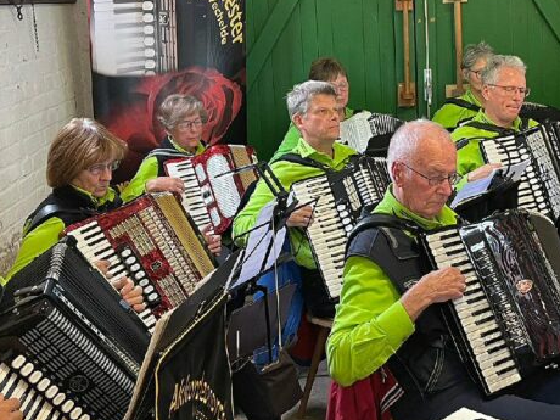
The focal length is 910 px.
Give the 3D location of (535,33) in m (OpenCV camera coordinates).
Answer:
(1.47, -1.02, 5.10)

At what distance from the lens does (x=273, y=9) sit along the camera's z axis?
5143 mm

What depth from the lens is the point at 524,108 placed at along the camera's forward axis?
4.55m

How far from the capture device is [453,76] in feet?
17.0

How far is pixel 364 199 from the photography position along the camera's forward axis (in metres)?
3.45

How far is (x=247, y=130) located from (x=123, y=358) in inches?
120

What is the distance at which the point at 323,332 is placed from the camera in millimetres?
3565

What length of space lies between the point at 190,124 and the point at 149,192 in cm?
100

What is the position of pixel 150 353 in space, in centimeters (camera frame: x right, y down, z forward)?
(-28, 31, 203)

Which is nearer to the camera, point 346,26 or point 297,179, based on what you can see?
point 297,179

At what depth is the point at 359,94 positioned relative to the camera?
5.24 m

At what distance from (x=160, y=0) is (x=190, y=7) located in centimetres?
15

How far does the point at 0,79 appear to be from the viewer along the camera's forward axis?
151 inches

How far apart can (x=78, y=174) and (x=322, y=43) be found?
2.38 m

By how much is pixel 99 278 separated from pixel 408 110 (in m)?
3.12

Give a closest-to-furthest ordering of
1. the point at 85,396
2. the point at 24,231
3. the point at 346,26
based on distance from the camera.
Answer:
the point at 85,396
the point at 24,231
the point at 346,26

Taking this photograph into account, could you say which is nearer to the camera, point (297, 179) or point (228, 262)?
point (228, 262)

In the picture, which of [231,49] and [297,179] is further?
[231,49]

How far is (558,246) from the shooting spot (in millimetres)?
2534

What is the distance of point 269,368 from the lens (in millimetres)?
3297

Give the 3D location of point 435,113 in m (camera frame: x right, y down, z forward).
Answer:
(0.89, -0.55, 5.13)

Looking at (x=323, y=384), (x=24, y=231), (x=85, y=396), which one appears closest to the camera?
(x=85, y=396)

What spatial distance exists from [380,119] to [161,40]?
120 cm
